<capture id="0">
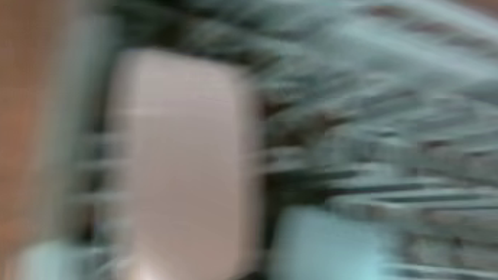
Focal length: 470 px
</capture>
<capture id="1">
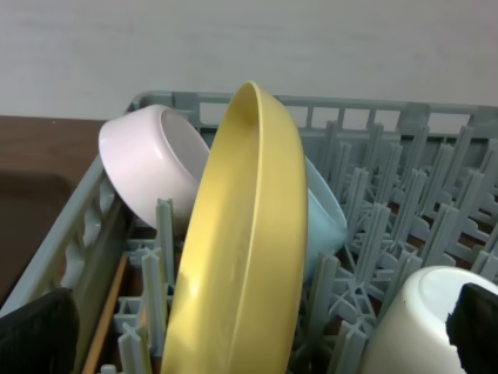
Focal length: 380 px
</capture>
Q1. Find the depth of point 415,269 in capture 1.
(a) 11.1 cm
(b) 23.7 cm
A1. b

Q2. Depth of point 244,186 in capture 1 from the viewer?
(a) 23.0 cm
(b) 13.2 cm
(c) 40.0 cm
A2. a

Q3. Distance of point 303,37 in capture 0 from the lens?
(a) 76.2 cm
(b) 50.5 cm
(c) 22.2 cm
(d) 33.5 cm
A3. d

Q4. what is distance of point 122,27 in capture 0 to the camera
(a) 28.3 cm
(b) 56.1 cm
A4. a

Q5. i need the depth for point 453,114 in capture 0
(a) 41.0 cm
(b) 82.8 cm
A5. a

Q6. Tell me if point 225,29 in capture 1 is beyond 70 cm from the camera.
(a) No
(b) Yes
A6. a

